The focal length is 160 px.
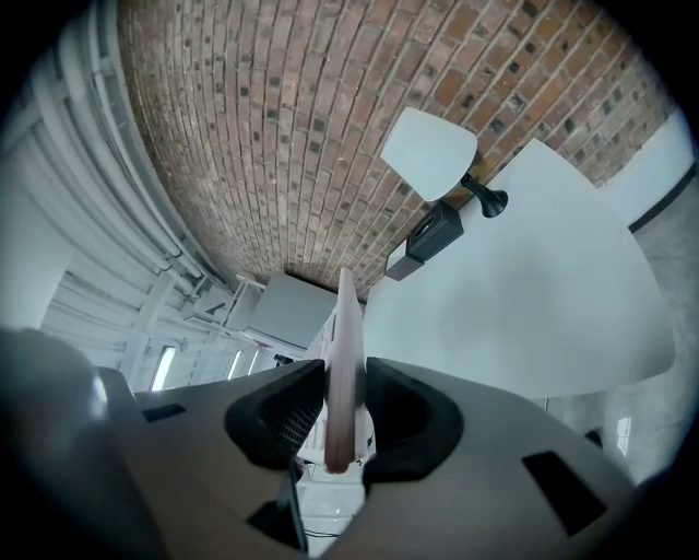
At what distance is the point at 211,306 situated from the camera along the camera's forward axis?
6.869ft

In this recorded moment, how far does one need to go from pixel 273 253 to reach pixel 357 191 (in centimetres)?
86.6

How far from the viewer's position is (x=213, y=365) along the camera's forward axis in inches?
115.24

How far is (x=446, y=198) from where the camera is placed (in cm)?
52.1

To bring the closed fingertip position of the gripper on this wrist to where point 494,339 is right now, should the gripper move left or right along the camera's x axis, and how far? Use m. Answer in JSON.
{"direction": "right", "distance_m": 0.329}

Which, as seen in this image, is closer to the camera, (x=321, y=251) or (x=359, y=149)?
(x=359, y=149)

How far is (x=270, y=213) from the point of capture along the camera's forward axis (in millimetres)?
834

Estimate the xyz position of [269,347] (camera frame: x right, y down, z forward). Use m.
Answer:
(-0.631, 0.559, 1.195)

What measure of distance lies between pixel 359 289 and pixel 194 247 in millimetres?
1968

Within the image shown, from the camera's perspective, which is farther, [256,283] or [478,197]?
[256,283]

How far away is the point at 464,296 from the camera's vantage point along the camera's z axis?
40.9 centimetres

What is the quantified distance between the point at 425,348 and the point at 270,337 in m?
1.007

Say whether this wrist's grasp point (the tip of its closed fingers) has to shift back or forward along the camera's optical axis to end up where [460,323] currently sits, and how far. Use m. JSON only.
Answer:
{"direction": "forward", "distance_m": 0.285}

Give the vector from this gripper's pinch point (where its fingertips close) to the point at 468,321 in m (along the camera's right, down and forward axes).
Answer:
(0.322, 0.061, 0.263)

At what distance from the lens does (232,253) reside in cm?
139.5

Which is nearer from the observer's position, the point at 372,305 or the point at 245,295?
the point at 372,305

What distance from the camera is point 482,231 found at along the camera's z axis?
0.409 metres

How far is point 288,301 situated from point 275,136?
1.036 m

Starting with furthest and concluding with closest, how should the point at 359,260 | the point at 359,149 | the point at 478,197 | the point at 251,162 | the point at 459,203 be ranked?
the point at 359,260, the point at 251,162, the point at 459,203, the point at 359,149, the point at 478,197

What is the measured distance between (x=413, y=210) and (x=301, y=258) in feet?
2.684

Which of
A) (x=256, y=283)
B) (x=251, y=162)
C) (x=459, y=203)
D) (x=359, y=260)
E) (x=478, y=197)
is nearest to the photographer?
(x=478, y=197)

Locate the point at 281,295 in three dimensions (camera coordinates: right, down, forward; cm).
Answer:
(-50.9, 14.0, 120.6)

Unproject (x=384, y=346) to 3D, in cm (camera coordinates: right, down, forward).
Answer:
(17.4, 32.1, 73.0)

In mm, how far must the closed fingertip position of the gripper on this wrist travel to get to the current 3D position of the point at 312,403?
35

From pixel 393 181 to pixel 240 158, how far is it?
65.8 cm

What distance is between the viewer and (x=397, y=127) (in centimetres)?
28.3

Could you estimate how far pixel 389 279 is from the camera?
976mm
